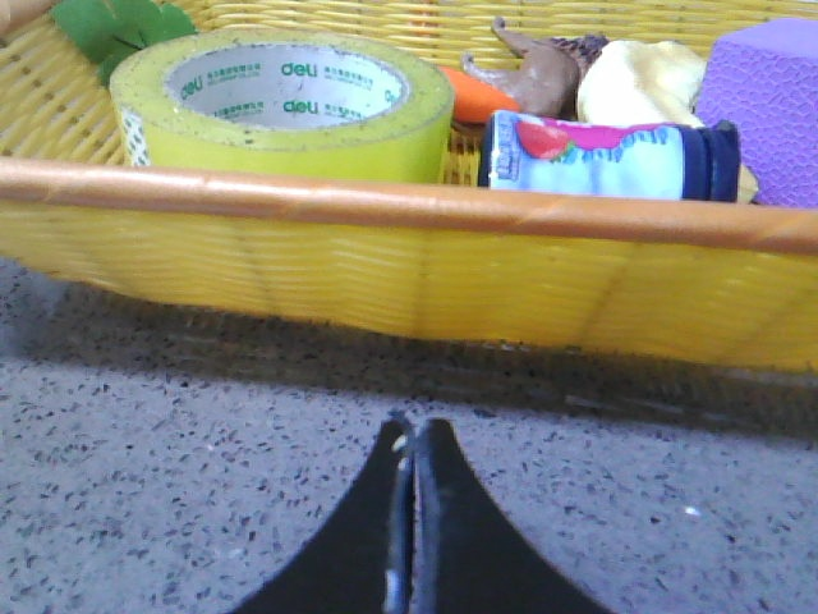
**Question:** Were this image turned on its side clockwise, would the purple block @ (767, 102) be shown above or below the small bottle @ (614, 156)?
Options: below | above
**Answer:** below

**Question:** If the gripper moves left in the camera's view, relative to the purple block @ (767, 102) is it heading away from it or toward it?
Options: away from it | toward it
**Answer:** away from it

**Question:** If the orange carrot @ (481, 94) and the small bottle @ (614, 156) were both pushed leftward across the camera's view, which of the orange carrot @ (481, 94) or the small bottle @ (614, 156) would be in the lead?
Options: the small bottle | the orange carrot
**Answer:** the orange carrot

